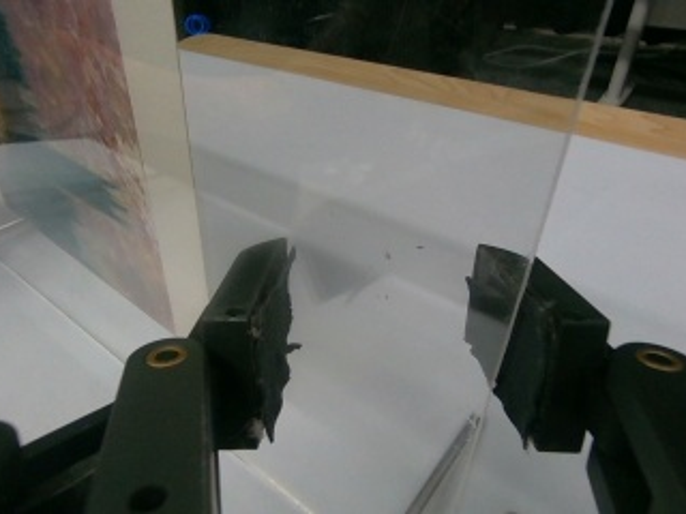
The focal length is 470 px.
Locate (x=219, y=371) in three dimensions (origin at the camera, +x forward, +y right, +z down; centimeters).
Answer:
(7.6, -2.0, 1.9)

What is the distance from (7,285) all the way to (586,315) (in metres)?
0.32

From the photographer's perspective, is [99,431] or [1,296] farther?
[1,296]

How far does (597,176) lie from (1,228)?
40.3 cm

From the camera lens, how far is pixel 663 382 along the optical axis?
6.5cm

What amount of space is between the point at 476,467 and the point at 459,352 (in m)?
0.12

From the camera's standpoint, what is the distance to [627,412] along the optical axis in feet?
0.21

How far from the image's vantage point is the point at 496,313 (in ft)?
0.25

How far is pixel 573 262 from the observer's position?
24.9 centimetres

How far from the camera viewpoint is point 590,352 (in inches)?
2.92

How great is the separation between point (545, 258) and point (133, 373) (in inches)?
9.21

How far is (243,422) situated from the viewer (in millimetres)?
79

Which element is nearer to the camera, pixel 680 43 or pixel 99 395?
pixel 99 395

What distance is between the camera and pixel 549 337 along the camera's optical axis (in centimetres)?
7.5

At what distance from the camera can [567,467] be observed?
6.95 inches

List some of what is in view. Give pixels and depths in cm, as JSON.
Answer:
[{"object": "small metal pin", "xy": [1, 228], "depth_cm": 32.0}]

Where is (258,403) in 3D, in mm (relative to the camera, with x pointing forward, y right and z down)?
(78, -14, 25)

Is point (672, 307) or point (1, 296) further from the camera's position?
point (1, 296)
